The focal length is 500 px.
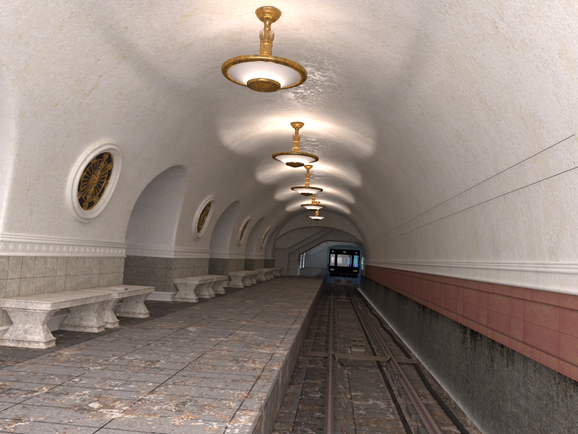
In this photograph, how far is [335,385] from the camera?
8.34 meters

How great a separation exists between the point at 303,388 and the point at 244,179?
7517 millimetres

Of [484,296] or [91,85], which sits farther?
[484,296]

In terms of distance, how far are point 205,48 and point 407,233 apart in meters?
7.80

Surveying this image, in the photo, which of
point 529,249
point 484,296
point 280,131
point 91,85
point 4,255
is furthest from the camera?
point 280,131

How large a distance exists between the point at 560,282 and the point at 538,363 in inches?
43.1

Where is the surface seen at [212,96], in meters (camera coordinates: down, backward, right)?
(-1.98, -8.27, -1.26)

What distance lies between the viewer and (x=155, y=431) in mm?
3144

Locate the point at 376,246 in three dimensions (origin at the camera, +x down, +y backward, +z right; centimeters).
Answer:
(127, -2186, 383)

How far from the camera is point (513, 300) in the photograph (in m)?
5.42

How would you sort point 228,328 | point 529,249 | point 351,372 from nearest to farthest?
point 529,249 < point 228,328 < point 351,372

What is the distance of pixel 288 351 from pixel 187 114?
4.40 meters

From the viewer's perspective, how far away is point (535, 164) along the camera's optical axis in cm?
458

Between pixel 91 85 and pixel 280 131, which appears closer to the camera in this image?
pixel 91 85

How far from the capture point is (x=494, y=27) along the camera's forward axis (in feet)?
13.5

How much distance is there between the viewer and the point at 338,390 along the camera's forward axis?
808 centimetres

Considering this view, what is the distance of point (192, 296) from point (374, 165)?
524 cm

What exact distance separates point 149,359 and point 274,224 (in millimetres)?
21045

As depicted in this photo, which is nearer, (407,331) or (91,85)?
(91,85)

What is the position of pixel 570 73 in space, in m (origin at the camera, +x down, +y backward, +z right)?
(-1.01, -3.55, 2.00)

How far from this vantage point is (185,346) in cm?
604

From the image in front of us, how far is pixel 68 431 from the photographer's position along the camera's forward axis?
3.06 m

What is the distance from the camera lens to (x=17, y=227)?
575 cm
